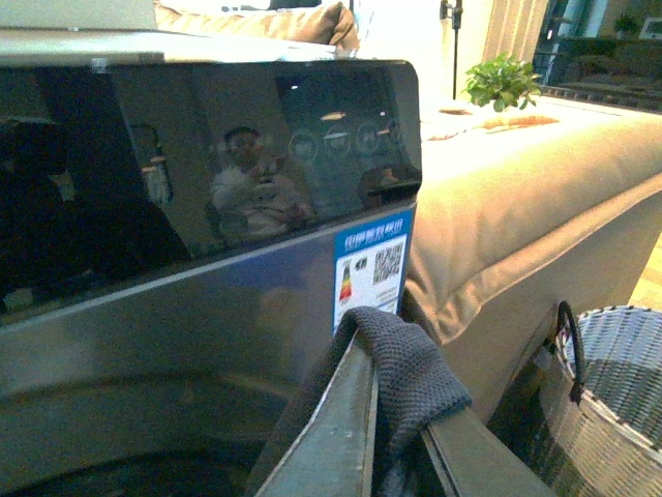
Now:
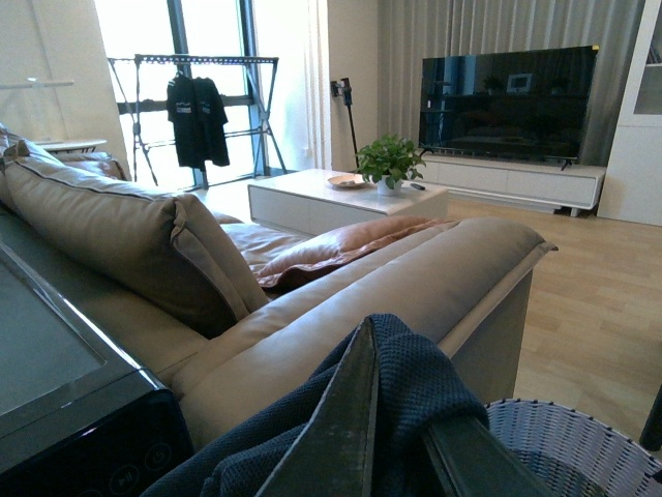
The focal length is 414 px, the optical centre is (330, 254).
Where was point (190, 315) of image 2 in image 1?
hidden
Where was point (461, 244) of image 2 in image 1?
[621, 126]
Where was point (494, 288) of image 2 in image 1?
[654, 177]
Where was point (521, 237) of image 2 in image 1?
out of view
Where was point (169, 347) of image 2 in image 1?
hidden
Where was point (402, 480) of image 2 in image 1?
on the gripper
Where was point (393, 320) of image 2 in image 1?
on the gripper
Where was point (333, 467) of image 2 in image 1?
on the gripper
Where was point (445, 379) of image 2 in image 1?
on the gripper
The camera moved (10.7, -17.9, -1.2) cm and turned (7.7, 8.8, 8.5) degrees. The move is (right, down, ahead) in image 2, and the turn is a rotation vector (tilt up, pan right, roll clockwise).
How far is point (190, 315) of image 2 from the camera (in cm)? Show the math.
Same point in image 1: hidden, so can't triangulate
Depth ~ 70.0 cm
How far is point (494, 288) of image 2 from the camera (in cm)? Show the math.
Same point in image 1: (654, 177)
Lens distortion: small
With the camera's turn undone = (654, 177) rotated by (-7.7, -8.8, -8.5) degrees = (548, 201)
Parallax in y = 201 - 288 = -87 px
Pixels from centre = 201 - 254 = -53 px
Depth = (focal length * move down - pixels from centre * move ahead) / parallax = (414 * (-17.9) - (-53) * (-1.2)) / (-87) = (-7410.6 - 63.6) / (-87) = -7474.2 / (-87) = 85.9 cm
